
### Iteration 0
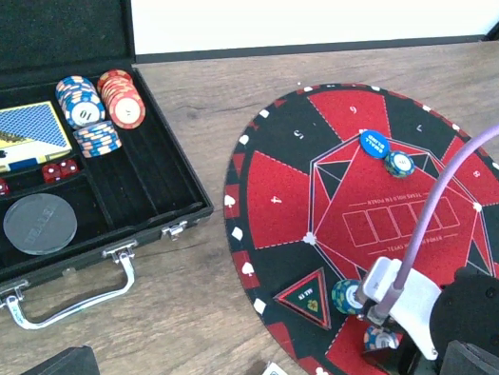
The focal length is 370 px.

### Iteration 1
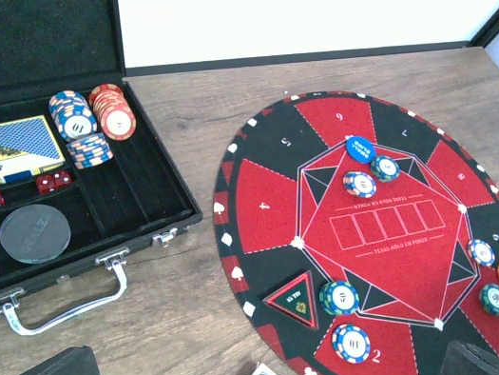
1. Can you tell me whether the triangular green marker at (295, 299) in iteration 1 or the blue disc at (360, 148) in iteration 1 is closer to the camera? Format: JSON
{"estimate": "triangular green marker"}
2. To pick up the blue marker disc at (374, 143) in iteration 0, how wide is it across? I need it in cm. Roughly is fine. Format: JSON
{"estimate_cm": 5}
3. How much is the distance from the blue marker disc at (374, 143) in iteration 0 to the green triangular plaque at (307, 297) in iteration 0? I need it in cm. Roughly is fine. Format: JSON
{"estimate_cm": 26}
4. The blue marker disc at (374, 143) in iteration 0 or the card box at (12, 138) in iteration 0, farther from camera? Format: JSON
{"estimate": "blue marker disc"}
